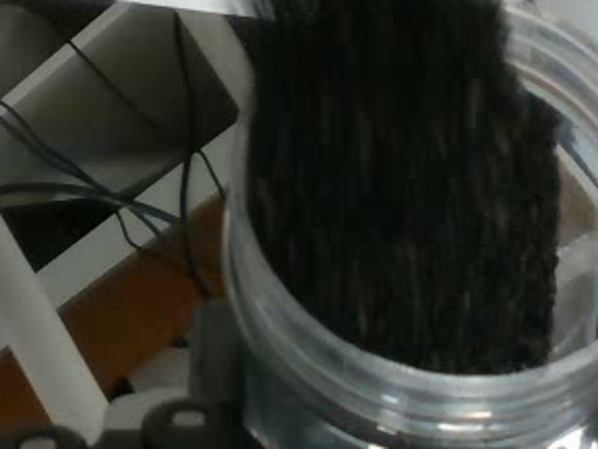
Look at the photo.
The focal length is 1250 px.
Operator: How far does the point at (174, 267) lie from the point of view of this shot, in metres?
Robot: 1.363 m
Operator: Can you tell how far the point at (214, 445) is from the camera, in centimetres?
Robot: 13.9 cm
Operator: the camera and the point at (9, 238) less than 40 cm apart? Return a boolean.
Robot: false
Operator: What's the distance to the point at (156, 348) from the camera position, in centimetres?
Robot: 137.7 cm
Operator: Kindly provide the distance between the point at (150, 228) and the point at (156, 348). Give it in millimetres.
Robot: 133 mm
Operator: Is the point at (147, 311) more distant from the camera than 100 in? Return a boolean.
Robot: false
